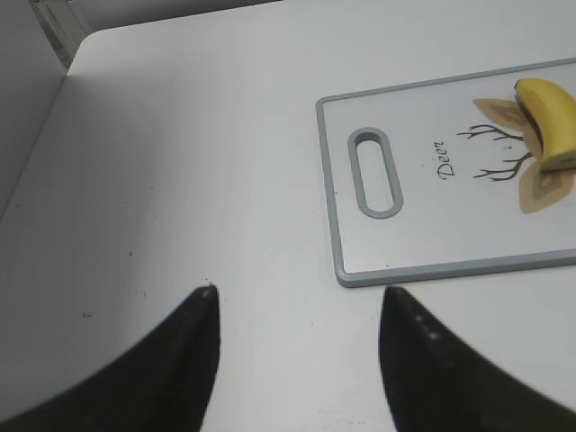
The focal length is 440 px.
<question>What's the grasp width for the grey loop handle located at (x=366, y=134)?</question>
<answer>I'd estimate 40 mm.</answer>
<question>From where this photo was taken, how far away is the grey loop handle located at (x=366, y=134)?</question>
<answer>The grey loop handle located at (x=366, y=134) sits about 438 mm away.</answer>
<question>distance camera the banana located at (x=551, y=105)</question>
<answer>I'd estimate 385 mm.</answer>
